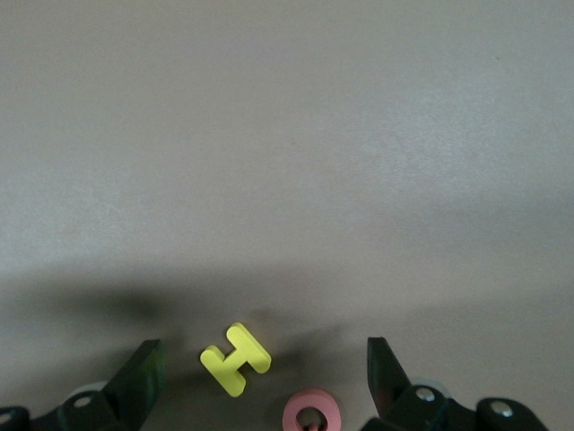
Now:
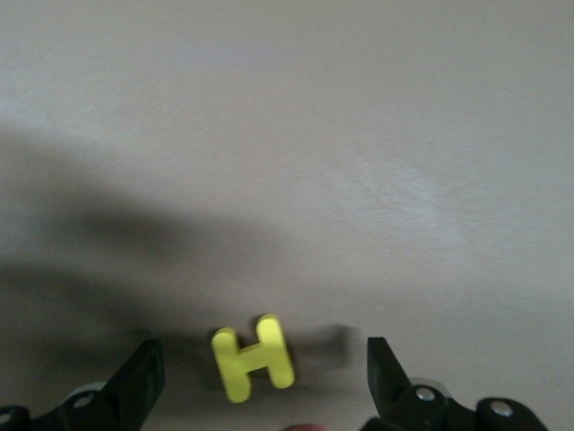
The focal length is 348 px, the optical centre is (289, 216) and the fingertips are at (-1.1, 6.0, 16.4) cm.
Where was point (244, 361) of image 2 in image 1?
[230, 364]
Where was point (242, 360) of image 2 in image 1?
[228, 364]
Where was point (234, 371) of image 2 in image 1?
[227, 374]
